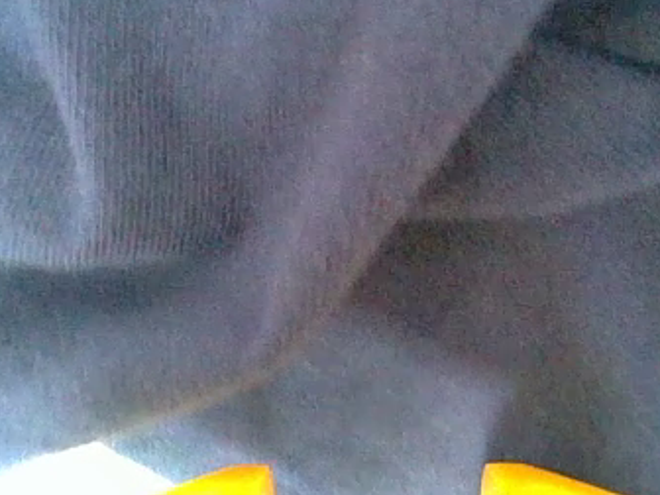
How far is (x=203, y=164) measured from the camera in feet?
0.26

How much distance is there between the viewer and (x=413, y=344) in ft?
0.31

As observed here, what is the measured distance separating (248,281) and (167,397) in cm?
1.9

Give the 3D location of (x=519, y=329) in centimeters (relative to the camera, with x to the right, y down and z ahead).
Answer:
(2.2, 0.9, 8.9)

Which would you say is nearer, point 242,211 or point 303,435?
point 242,211

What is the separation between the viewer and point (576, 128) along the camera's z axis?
2.73 inches

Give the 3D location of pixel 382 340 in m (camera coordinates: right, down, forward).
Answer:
(0.006, 0.011, 0.094)

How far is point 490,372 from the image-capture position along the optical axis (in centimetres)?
9.2

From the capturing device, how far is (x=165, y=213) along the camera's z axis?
81 millimetres

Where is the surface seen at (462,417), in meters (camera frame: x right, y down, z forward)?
(0.017, 0.021, 0.096)

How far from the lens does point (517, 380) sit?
3.61 inches

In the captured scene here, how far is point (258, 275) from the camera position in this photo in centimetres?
8.3

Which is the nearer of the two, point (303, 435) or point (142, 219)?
point (142, 219)

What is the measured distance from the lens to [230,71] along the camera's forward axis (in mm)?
74

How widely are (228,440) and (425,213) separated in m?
0.05

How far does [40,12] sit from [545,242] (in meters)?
0.06

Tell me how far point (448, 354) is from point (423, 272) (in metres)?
0.01

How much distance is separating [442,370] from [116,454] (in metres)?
0.05

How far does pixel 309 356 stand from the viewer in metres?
0.10

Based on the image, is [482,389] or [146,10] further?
[482,389]
